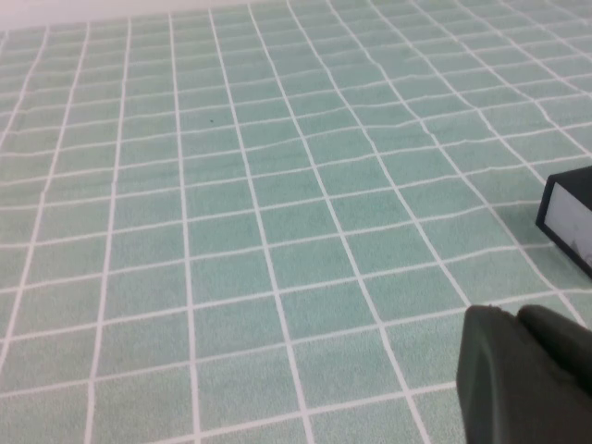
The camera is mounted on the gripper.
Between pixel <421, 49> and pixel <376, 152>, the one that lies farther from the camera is pixel <421, 49>.
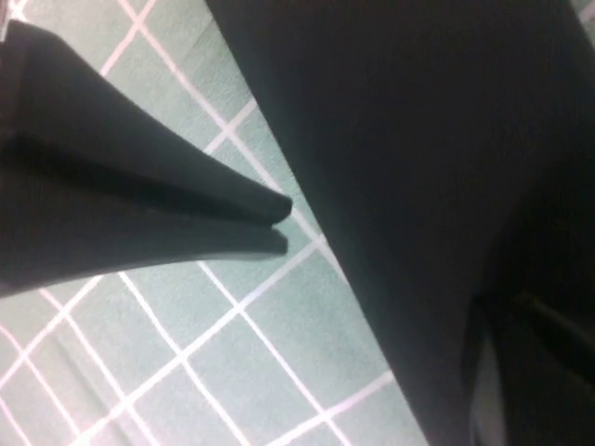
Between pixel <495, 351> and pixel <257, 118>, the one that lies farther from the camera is pixel <257, 118>.
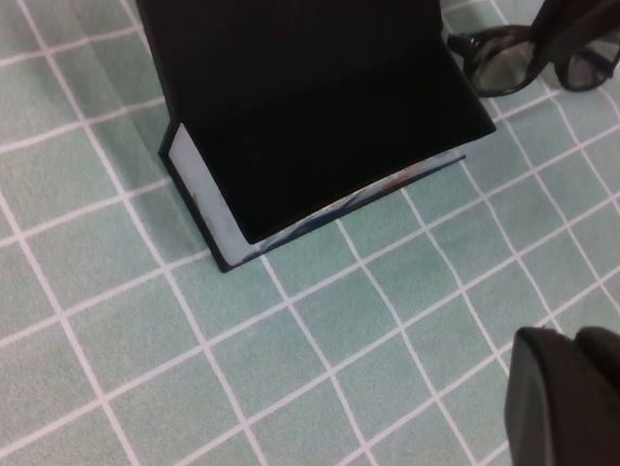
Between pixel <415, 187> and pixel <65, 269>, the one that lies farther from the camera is pixel <415, 187>.
